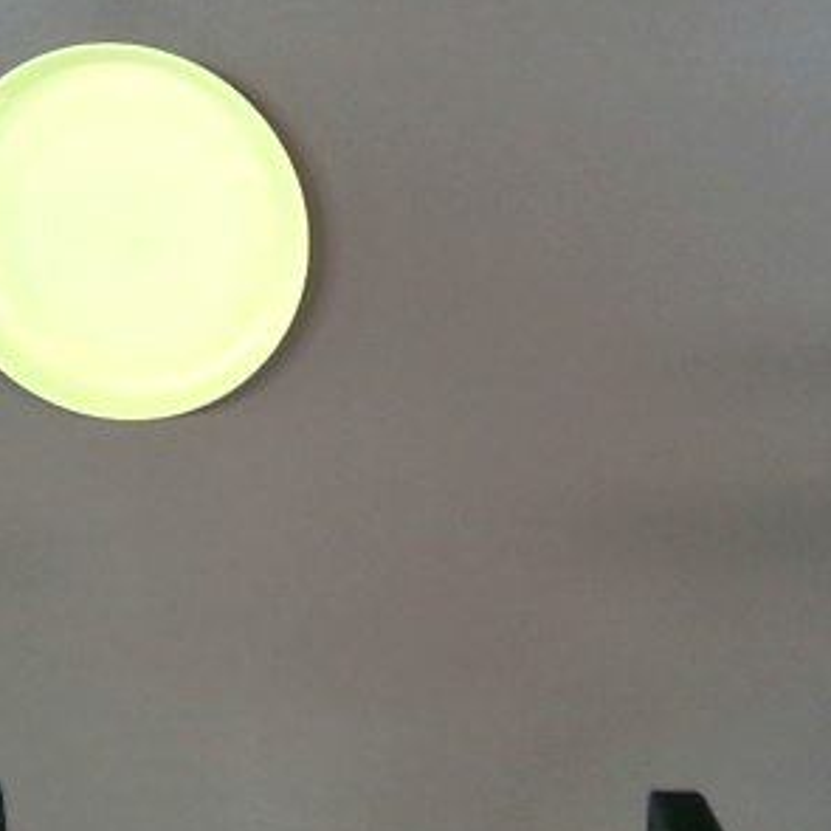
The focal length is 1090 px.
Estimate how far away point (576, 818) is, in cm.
65.3
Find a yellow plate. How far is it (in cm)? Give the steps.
Position in the image: (116, 198)
Edge pixels: (121, 46), (121, 418)
Span in pixels = 418 - 46 = 372 px
Real span ~ 18.5 cm
Depth = focal length * real span / span in pixels = 1090 * 18.5 / 372 = 54.2 cm
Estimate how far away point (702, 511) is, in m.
0.600
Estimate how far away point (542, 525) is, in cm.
60.0
